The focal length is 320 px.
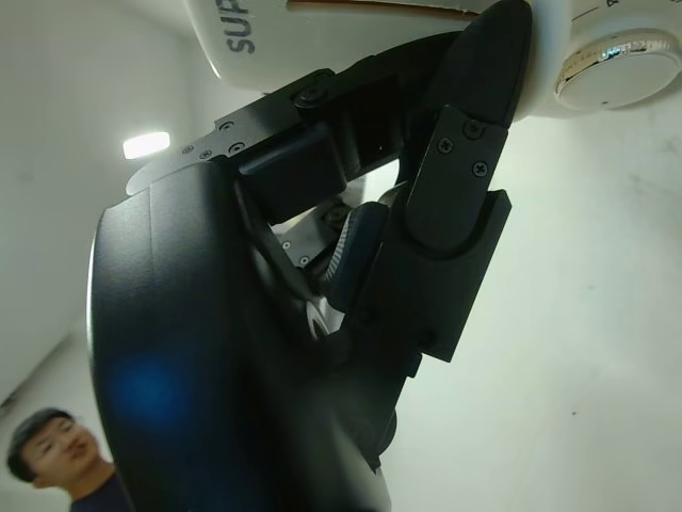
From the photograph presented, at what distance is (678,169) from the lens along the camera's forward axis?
0.110 m
